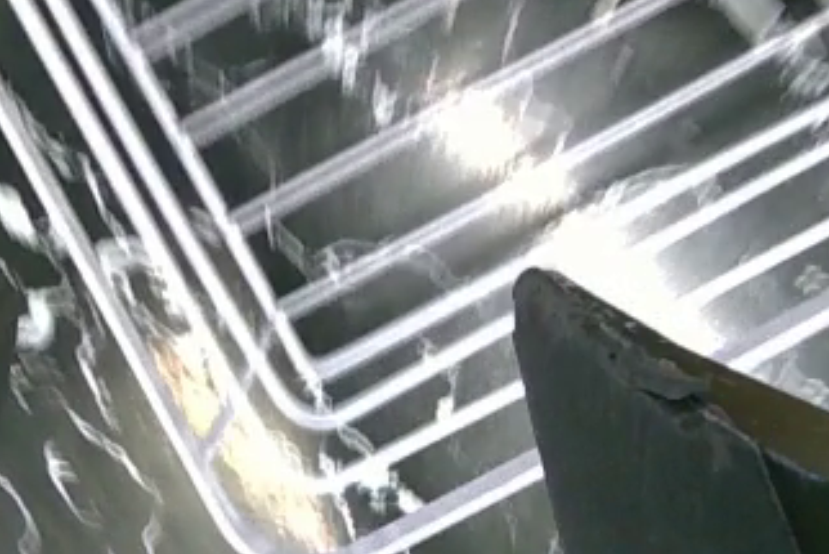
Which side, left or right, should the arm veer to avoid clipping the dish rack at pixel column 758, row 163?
left
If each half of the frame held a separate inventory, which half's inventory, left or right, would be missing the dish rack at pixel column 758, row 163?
left
